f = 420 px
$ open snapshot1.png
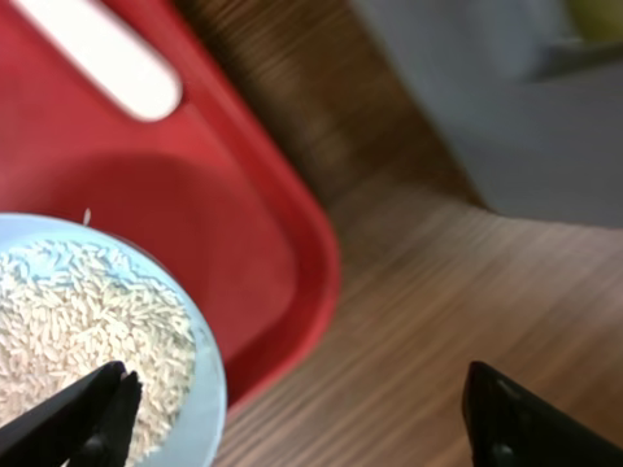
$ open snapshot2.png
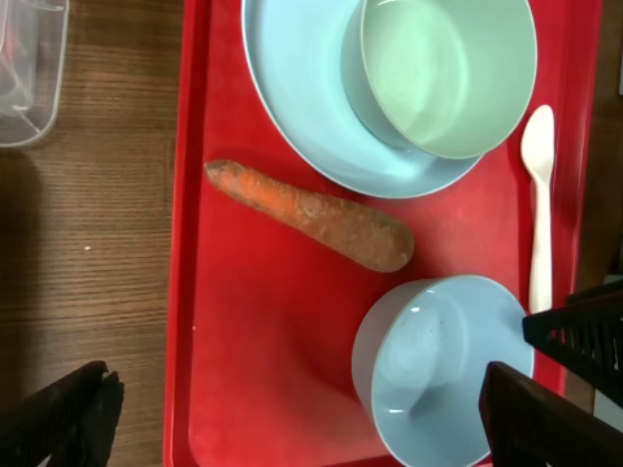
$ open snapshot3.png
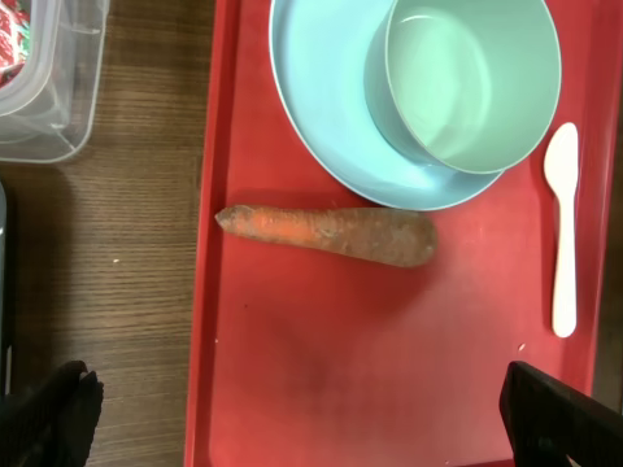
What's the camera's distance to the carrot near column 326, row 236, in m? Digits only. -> 0.237
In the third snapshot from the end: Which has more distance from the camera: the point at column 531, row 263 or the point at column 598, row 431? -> point at column 598, row 431
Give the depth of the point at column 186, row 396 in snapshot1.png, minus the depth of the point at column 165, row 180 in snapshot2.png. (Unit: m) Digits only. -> -0.070
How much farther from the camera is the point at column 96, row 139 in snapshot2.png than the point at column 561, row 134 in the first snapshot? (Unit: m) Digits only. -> 0.082
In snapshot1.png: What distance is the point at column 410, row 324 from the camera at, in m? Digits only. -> 0.203
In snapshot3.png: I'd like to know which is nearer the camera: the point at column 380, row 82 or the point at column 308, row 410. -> point at column 380, row 82
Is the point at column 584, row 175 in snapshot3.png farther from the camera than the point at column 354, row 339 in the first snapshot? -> yep
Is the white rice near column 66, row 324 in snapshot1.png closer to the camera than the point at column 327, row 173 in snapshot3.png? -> yep
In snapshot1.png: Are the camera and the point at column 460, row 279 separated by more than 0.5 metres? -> nope
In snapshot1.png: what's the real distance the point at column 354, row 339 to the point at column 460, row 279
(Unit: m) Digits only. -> 0.058
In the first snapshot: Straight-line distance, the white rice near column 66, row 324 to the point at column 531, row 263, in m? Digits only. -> 0.208
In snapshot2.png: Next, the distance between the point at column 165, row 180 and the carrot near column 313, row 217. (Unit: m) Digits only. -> 0.083
